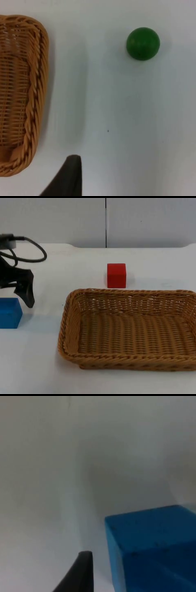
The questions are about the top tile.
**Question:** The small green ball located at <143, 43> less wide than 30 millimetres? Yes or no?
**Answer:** no

